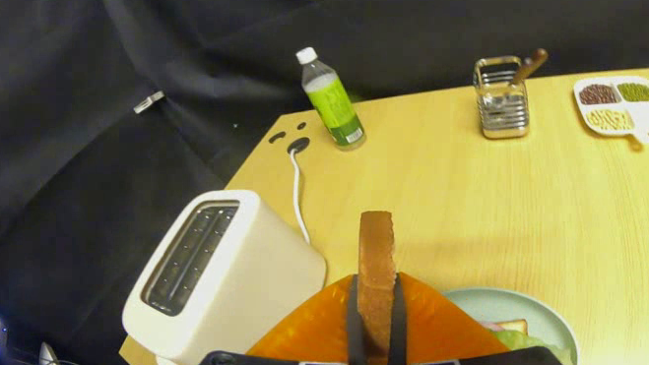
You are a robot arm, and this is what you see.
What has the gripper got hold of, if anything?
a slice of brown bread
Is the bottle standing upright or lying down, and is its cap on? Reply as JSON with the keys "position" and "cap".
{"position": "upright", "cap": "on"}
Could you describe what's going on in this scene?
A gripper with orange fingers is working over a light wood table set up for preparing food. Around the table are a white appliance with a slot in its top, a bottle with a green label, a metal wire holder, a white compartment dish and a plate with food on it. Dark fabric hangs behind and beside the table.
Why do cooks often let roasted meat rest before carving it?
Resting helps the meat hold on to its juices, so fewer run out when it is cut.
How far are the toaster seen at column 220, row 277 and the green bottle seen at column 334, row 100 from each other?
~394 millimetres.
